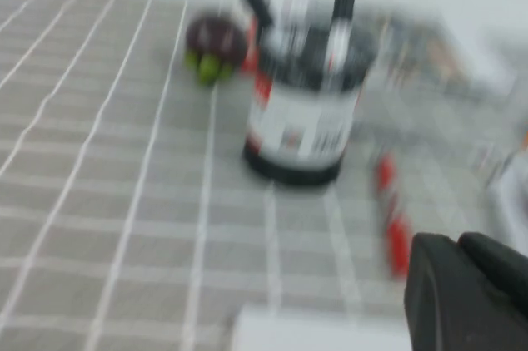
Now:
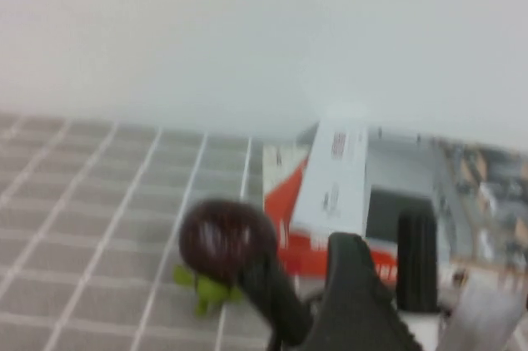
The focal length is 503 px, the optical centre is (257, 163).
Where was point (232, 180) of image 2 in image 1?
hidden
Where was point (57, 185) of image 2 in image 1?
[83, 23]
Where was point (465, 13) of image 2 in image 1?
out of view
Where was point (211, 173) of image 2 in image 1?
hidden
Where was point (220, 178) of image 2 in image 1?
hidden
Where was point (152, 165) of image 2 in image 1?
[151, 14]
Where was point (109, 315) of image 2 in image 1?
[142, 87]
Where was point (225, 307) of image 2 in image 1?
[216, 86]
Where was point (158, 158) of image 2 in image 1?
[154, 10]
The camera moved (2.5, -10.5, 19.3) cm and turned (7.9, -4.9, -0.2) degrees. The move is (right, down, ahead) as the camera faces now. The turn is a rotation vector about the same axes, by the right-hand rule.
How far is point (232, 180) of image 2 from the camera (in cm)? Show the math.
In image 1: hidden, so can't triangulate
Estimated depth ≈ 49.0 cm
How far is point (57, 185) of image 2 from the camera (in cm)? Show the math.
In image 1: (83, 23)
Lens distortion: small
With the camera's turn undone = (83, 23) rotated by (-7.9, 4.9, 0.2) degrees = (134, 97)
Disparity in y = 97 − 185 = -88 px
Pixels from centre = 97 − 163 = -66 px
Depth = (focal length × move down − pixels from centre × move ahead) / disparity = (503 × (-10.5) − (-66) × 19.3) / (-88) = (-5281.5 − (-1273.8)) / (-88) = -4007.7 / (-88) = 45.5 cm
